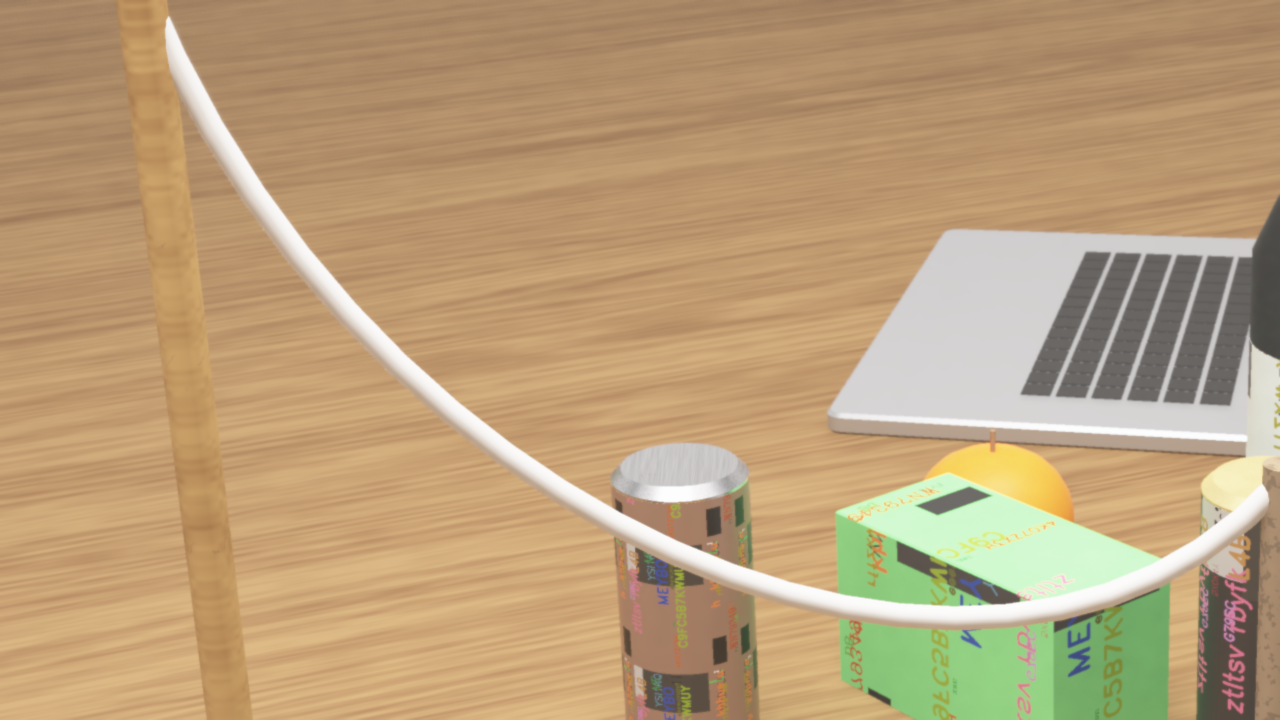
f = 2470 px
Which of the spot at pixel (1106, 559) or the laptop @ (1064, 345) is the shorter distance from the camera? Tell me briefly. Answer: Pretty sure it's the spot at pixel (1106, 559).
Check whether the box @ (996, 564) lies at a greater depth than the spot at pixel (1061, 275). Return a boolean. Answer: False
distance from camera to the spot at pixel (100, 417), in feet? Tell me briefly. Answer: Looks like 4.7 feet.
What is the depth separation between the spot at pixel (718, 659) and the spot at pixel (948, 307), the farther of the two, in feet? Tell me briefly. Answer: Depth difference is 1.8 feet.
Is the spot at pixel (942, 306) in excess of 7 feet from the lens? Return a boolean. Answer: False
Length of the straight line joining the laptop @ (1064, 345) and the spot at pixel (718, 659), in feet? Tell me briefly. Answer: My estimate is 1.7 feet.
